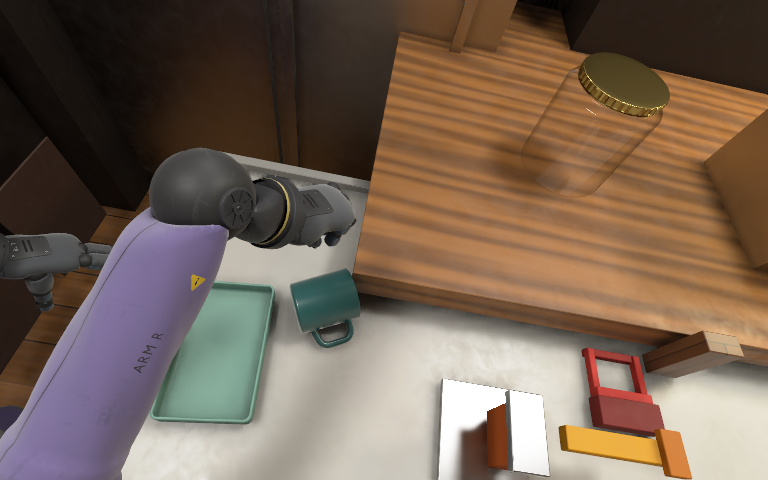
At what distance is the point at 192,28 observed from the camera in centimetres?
111.0

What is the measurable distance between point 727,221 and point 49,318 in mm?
2081

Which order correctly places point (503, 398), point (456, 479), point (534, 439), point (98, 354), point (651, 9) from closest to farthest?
1. point (98, 354)
2. point (534, 439)
3. point (456, 479)
4. point (503, 398)
5. point (651, 9)

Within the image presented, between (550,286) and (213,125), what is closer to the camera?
(550,286)

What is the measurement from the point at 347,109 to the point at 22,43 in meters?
0.90

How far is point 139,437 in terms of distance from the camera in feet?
1.81

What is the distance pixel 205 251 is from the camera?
0.851 feet

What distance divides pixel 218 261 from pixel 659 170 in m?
0.99

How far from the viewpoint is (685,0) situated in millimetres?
984

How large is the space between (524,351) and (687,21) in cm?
101.1

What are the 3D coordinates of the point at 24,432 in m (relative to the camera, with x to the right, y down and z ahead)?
(-0.205, 0.110, 0.219)

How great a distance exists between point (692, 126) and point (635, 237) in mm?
488

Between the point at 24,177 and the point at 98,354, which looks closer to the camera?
the point at 98,354

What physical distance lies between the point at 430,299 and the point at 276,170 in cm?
42.5

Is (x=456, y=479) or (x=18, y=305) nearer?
(x=456, y=479)

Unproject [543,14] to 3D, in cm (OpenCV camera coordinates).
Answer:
(50.7, -71.6, 122.0)

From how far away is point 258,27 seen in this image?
1.08 m

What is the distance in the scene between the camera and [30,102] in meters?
1.23

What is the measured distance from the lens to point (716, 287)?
728mm

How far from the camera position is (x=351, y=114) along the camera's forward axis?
129.2cm

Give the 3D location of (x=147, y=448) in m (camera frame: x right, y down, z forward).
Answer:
(-0.336, 0.296, 0.545)

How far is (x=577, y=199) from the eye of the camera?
79.9 centimetres

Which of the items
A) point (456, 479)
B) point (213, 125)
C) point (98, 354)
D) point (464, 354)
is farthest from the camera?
point (213, 125)
